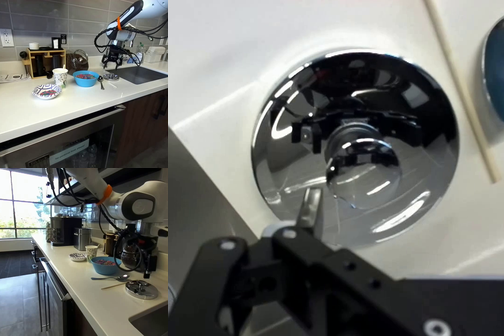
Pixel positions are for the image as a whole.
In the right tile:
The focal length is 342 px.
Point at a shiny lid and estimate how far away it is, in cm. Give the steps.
Position in the image: (426, 173)
Opposite edges: (266, 102), (446, 190)
Size in pixels = sqrt((446 - 266)^2 + (190 - 102)^2) = 200 px
Real size ≈ 13.1 cm
Depth = focal length * real size / size in pixels = 342 * 13.1 / 200 = 22.4 cm
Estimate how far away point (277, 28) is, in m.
0.187
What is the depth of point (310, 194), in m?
0.149
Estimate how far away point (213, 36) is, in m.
0.186
